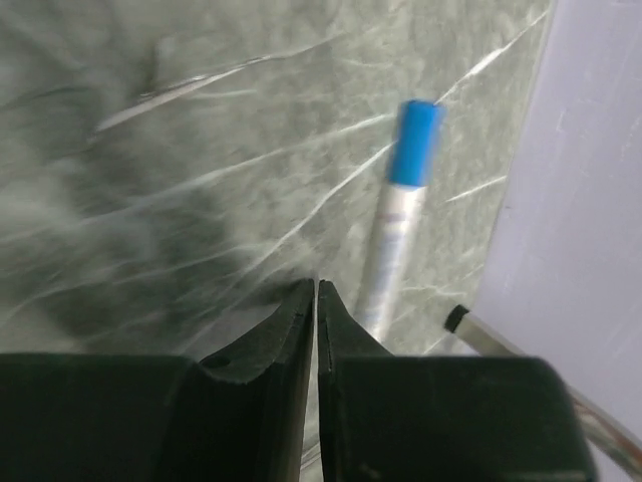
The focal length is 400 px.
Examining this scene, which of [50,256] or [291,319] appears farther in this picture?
[291,319]

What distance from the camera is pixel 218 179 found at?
0.100 m

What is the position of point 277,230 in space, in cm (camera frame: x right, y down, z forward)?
(-1.6, -0.3, 12.5)

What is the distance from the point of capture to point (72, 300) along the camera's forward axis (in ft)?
0.293

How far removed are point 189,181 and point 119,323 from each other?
4.2cm

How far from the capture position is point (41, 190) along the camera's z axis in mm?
74

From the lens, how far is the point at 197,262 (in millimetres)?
109

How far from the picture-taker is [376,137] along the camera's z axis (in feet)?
0.446

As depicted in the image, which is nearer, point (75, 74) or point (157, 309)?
point (75, 74)

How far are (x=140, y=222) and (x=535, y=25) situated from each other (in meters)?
0.183

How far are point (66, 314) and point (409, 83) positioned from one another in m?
0.121

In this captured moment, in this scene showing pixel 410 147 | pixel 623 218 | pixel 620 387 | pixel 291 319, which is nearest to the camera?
pixel 291 319

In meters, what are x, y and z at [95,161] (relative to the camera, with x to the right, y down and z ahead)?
(-0.047, -0.016, 0.078)

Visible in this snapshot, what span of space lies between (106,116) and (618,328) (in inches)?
14.00

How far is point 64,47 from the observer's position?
6.6 cm

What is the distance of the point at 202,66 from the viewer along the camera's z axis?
84mm

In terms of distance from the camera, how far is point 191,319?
0.118 m
